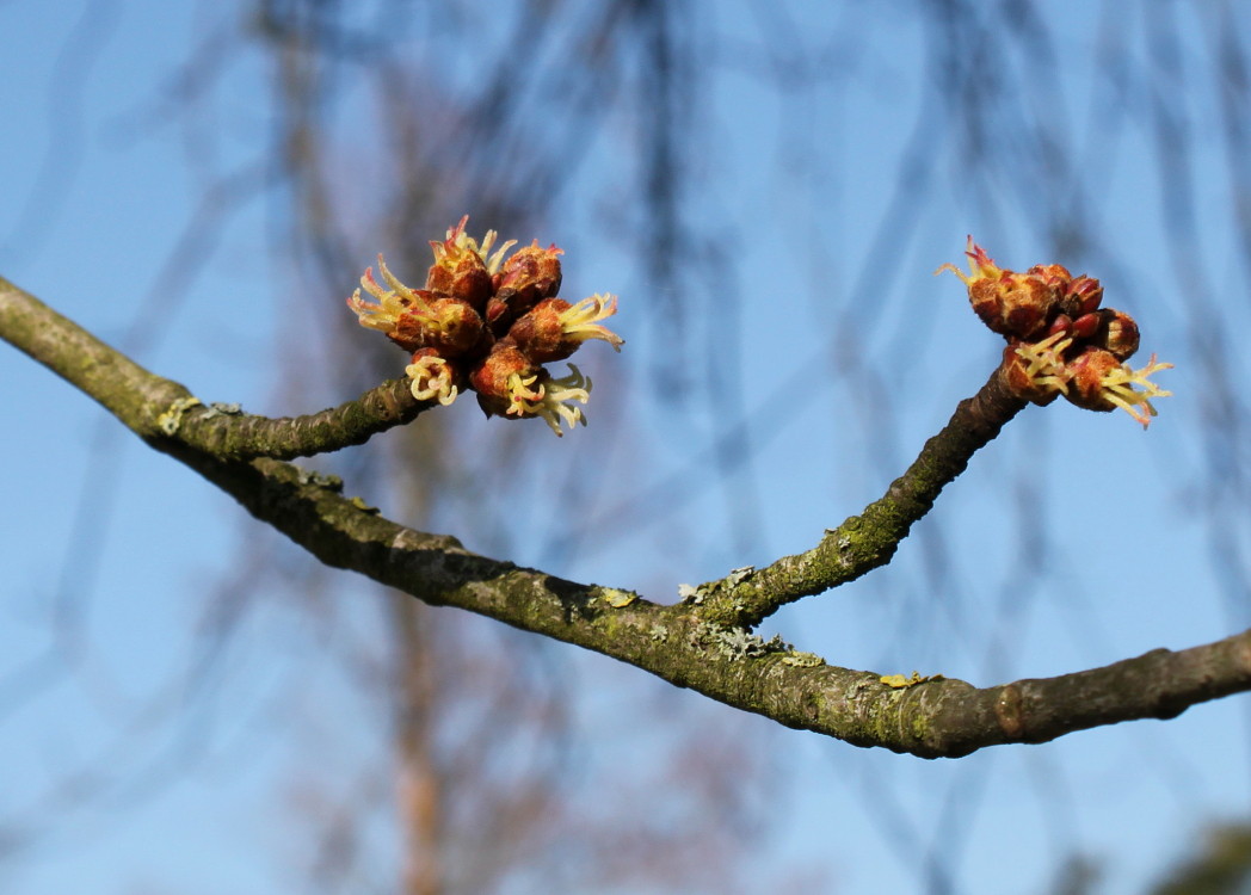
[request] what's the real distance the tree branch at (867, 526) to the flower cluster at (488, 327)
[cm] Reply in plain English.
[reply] Looks like 2.6 cm.
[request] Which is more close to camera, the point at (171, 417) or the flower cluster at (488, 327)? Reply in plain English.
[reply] The nearer one is the flower cluster at (488, 327).
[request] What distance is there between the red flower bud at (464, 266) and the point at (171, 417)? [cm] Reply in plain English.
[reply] About 4.1 cm, straight-line.
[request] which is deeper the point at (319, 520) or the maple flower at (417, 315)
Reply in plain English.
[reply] It's the point at (319, 520).
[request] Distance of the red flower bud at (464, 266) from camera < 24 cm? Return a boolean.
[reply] True
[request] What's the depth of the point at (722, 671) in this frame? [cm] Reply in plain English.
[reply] Around 11.8 cm.
